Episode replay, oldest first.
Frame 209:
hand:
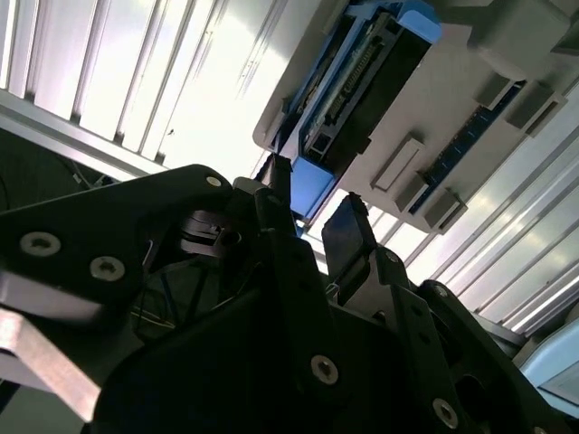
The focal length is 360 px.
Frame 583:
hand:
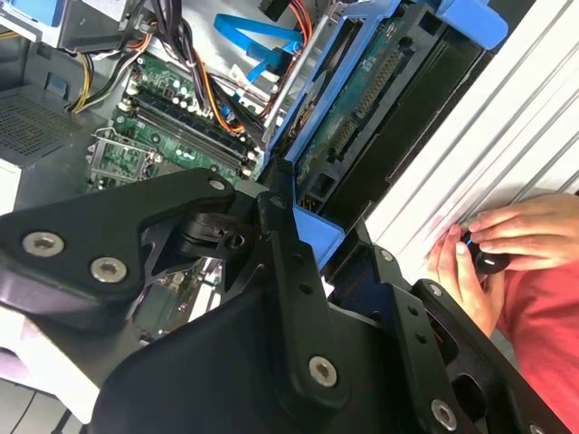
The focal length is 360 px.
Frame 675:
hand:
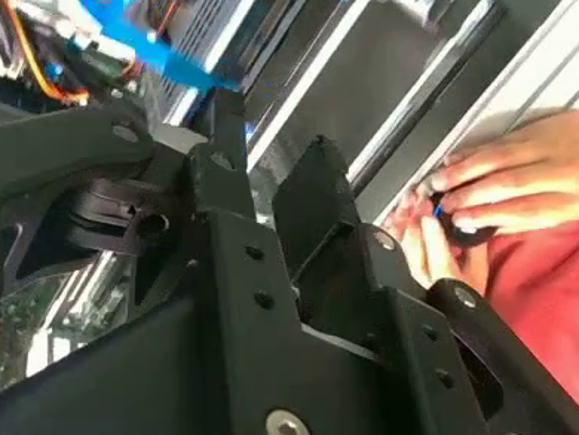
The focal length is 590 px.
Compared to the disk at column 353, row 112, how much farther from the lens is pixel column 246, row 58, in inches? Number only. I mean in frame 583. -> 10.8
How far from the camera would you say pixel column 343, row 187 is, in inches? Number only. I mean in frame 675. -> 5.6
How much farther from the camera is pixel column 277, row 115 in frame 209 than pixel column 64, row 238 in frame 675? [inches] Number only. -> 7.5
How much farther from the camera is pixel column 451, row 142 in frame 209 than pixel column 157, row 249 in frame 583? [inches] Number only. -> 8.6
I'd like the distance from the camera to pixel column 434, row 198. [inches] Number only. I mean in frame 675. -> 20.9
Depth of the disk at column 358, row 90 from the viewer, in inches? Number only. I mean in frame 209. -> 6.1
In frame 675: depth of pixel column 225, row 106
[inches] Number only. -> 5.6
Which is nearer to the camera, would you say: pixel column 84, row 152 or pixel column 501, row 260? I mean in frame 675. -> pixel column 84, row 152
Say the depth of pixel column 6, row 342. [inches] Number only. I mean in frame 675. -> 17.4
